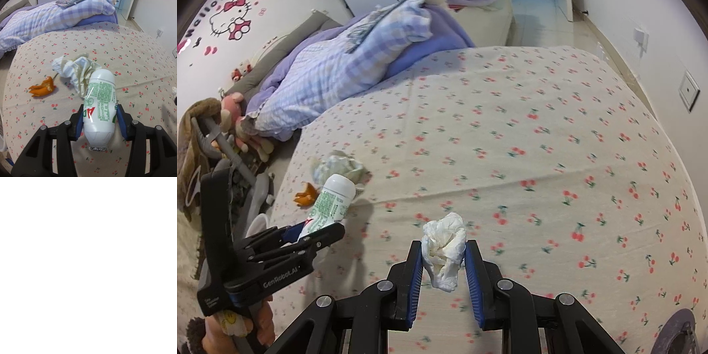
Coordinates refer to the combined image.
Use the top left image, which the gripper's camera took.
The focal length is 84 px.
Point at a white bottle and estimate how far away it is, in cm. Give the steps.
Pixel: (100, 98)
Opposite edges: (83, 108), (116, 110)
Span in pixels = √((116 − 83)² + (110 − 108)²) = 33 px
Real span ≈ 4.3 cm
Depth = focal length × real span ÷ span in pixels = 84 × 4.3 ÷ 33 = 10.9 cm
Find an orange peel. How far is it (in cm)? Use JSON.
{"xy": [41, 90], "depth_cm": 13.8}
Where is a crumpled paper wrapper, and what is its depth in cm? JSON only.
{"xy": [77, 69], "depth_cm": 14.1}
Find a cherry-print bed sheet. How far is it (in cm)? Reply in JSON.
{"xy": [138, 65], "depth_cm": 23.0}
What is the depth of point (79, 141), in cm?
12.0
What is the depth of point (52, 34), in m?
0.25
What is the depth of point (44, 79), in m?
0.16
